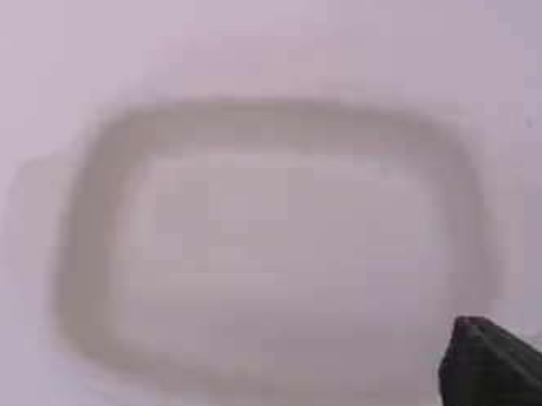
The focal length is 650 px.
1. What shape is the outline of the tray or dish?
A rectangle with rounded corners
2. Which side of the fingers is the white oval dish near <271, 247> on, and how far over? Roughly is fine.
Right 4 cm.
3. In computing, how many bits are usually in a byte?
Eight
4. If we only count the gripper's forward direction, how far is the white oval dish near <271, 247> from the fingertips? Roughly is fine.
18 cm.
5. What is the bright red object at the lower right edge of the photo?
It's black, not red; probably part of the gripper.
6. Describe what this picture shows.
A blurry, close-up view of an empty, pale tray or dish on a whitish surface, with a black object poking in at the lower right corner.
